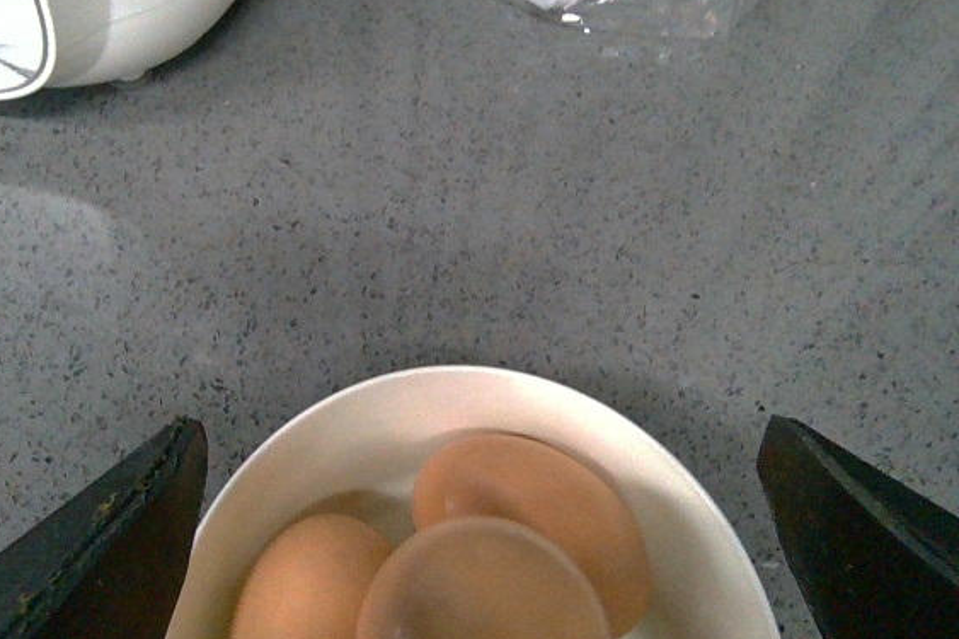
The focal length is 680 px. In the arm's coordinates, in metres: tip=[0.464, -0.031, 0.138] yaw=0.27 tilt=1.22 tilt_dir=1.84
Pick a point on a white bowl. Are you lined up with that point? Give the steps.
White bowl: pixel (351, 455)
Going straight down, the gripper lands at: (443, 605)
Gap right in the picture ≈ -0.023 m
Gap up in the picture ≈ 0.022 m
Picture right, in the arm's axes = (cos(yaw), sin(yaw)) = (cos(0.27), sin(0.27)) = (0.964, 0.267)
Picture up, in the arm's axes = (-sin(yaw), cos(yaw)) = (-0.267, 0.964)
Move = gap right × picture right + gap up × picture up = -0.023 × (0.964, 0.267) + 0.022 × (-0.267, 0.964) = (-0.028, 0.015) m
Goal = tip + move = (0.464, -0.031) + (-0.028, 0.015) = (0.436, -0.016) m
Distance to move = √((-0.028)² + 0.015²) = 0.032 m
Lined up (within 0.02 m)? 0.032 ≥ 0.02, so no
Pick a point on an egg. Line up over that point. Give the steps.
Egg: pixel (513, 477)
Going straight down, the gripper lands at: (443, 605)
Gap right in the picture ≈ 0.013 m
Gap up in the picture ≈ 0.014 m
Picture right, in the arm's axes = (cos(yaw), sin(yaw)) = (cos(0.27), sin(0.27)) = (0.964, 0.267)
Picture up, in the arm's axes = (-sin(yaw), cos(yaw)) = (-0.267, 0.964)
Move = gap right × picture right + gap up × picture up = 0.013 × (0.964, 0.267) + 0.014 × (-0.267, 0.964) = (0.009, 0.017) m
Goal = tip + move = (0.464, -0.031) + (0.009, 0.017) = (0.473, -0.014) m
Distance to move = √(0.009² + 0.017²) = 0.019 m
Lined up already (within 0.02 m)? 0.019 < 0.02, so yes
